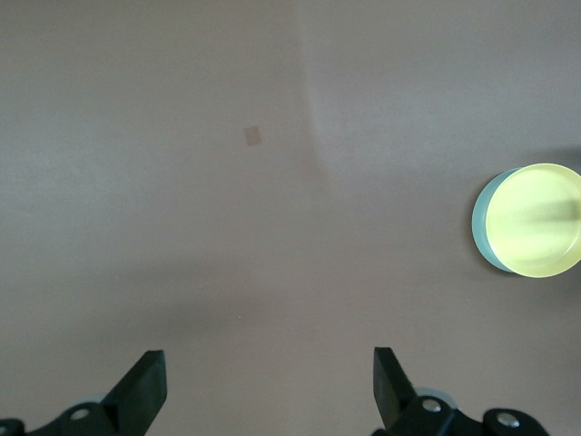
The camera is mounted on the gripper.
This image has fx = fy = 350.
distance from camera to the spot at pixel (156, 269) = 595 millimeters.
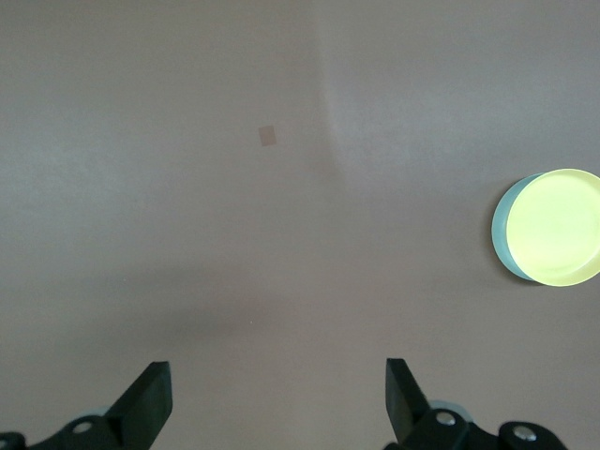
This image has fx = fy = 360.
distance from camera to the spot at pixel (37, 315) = 600 millimeters.
